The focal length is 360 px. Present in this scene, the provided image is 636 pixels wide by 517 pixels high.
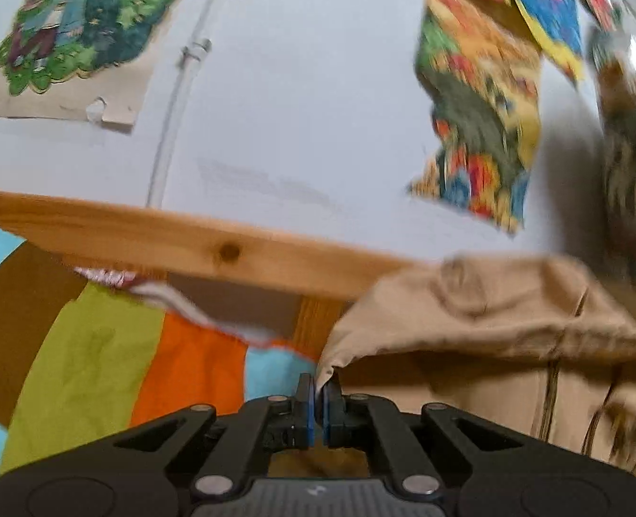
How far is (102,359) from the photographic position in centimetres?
20.8

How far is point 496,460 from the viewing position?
0.059 meters

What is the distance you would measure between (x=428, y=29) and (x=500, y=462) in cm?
57.1

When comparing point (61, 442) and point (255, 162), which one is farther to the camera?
point (255, 162)

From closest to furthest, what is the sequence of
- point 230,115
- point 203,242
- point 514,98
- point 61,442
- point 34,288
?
point 61,442 → point 34,288 → point 203,242 → point 230,115 → point 514,98

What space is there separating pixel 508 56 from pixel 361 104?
32.0 cm

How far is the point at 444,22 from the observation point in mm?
445

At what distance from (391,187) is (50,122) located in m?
0.477

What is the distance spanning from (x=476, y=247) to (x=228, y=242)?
1.264ft

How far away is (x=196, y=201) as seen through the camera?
0.414m

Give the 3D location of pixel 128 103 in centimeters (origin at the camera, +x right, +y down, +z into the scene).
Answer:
(-23.6, -20.2, 36.6)

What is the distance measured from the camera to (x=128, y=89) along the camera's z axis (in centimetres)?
36.1

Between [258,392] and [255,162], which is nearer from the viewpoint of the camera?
[258,392]

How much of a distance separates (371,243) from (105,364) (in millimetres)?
364

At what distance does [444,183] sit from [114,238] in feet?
1.452

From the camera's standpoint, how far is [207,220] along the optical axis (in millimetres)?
356

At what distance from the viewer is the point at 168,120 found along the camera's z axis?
0.386 meters

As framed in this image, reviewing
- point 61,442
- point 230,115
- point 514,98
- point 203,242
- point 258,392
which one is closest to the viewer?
point 61,442

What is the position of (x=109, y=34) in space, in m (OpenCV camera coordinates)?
(-0.272, -0.307, 0.335)

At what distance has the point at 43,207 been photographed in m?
0.289

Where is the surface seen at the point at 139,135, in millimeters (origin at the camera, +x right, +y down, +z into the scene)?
(-220, -158, 379)

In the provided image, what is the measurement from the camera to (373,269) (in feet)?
1.347
